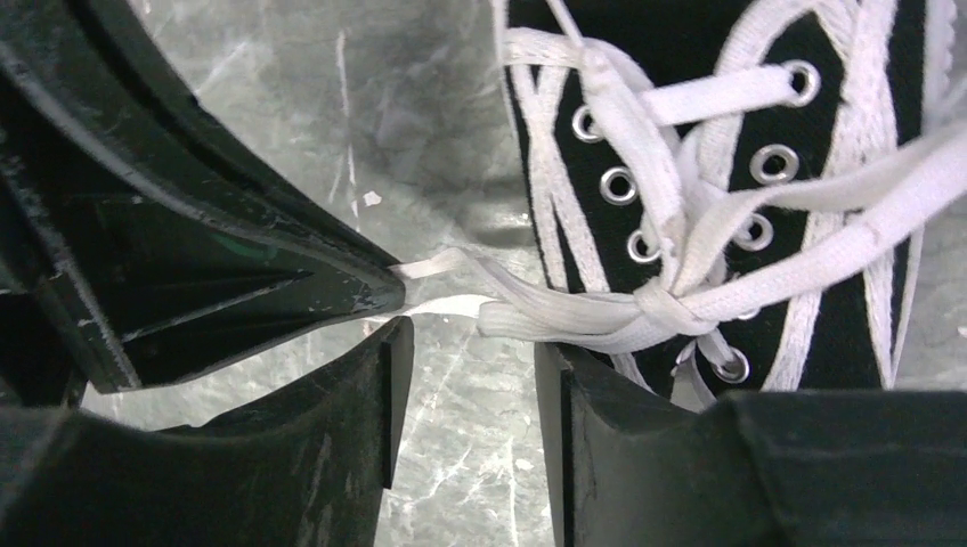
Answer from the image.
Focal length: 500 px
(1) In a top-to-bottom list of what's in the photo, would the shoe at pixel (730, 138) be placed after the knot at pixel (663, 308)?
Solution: no
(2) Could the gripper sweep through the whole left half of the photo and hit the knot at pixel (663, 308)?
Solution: no
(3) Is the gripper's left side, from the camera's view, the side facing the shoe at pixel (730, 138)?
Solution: no
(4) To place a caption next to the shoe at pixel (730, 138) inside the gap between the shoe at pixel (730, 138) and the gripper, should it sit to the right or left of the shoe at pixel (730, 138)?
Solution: left
